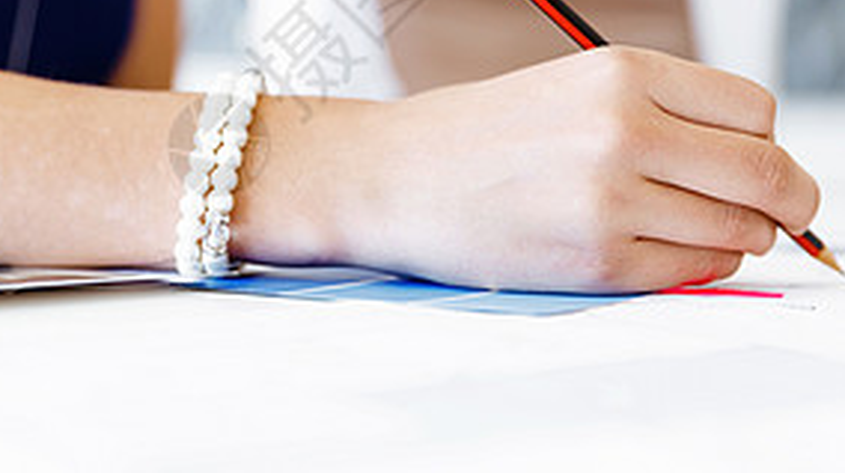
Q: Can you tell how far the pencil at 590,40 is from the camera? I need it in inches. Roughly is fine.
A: 26 in
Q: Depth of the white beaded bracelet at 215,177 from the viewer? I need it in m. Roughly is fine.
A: 0.64 m
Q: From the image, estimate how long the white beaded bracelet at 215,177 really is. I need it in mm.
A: 62 mm
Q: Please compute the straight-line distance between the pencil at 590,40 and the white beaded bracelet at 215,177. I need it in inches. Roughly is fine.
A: 5 in
